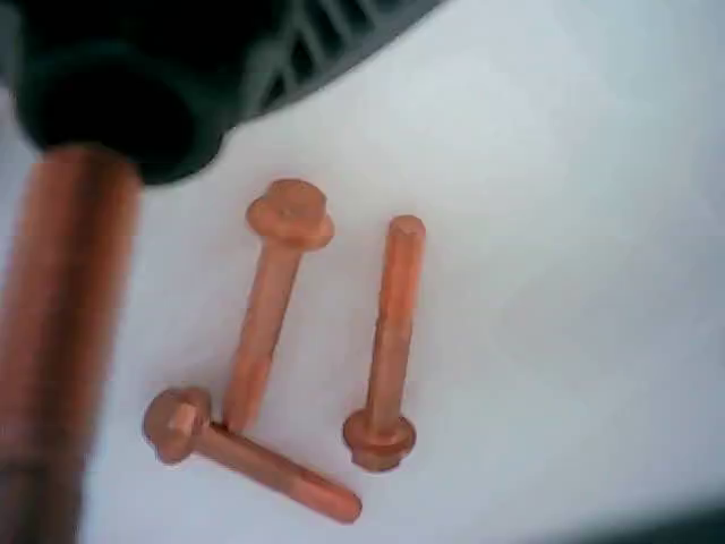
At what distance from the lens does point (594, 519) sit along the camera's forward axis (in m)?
0.164

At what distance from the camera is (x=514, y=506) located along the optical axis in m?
0.167
